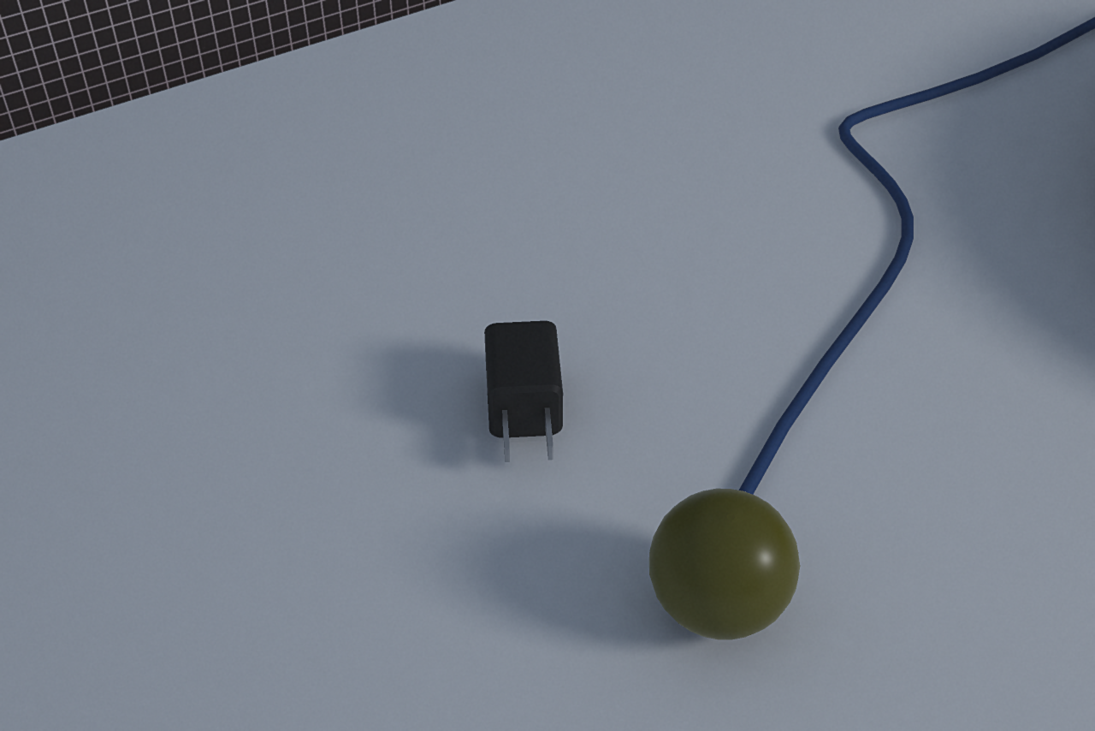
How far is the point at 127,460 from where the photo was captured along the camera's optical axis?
427mm

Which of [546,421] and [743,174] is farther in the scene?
[743,174]

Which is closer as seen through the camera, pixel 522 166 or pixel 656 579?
pixel 656 579

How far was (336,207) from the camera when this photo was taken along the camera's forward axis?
511mm

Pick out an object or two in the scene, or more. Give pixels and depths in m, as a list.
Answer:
- ball [724, 563]: 0.357 m

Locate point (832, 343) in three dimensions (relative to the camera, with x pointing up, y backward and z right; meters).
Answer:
(0.007, -0.458, 0.092)

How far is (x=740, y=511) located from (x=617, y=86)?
24.9 cm

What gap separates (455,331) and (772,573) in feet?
0.499

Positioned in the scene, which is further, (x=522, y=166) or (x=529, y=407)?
(x=522, y=166)

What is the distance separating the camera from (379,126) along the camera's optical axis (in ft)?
1.787

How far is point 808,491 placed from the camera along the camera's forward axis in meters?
0.419

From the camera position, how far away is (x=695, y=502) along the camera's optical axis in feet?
1.213

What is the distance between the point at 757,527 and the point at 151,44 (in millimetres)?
719

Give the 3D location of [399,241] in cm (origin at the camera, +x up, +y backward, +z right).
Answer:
(4.3, -49.8, -5.2)

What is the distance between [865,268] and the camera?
0.488 m

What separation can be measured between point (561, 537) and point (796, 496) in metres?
0.071

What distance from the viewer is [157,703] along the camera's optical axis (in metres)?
0.370

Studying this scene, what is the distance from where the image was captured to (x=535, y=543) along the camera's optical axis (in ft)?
1.331
